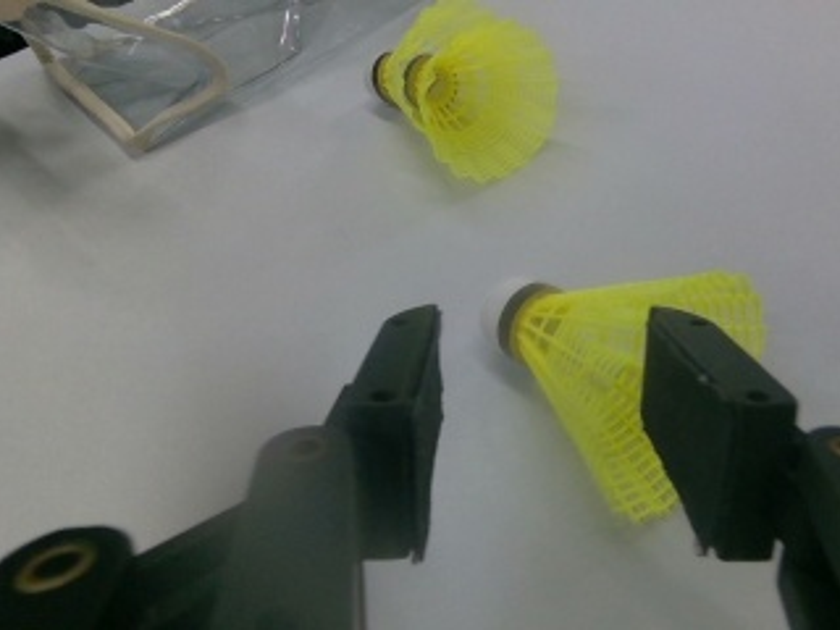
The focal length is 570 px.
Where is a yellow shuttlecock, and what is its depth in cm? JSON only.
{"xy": [463, 74], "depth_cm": 27.1}
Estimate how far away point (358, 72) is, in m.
0.340
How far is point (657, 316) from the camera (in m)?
0.099
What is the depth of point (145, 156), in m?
0.326
